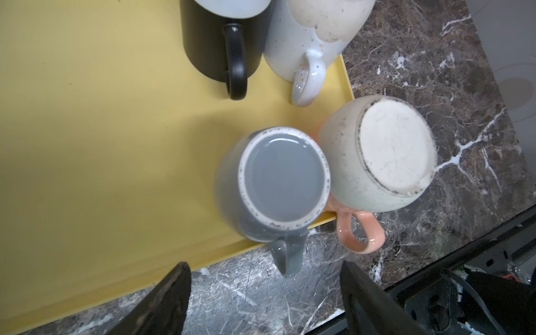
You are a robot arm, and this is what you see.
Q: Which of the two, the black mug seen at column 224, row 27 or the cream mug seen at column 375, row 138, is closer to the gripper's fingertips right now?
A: The cream mug.
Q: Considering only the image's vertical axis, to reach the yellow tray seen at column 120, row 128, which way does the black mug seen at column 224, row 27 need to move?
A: Down.
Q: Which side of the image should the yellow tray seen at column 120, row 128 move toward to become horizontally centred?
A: Right.
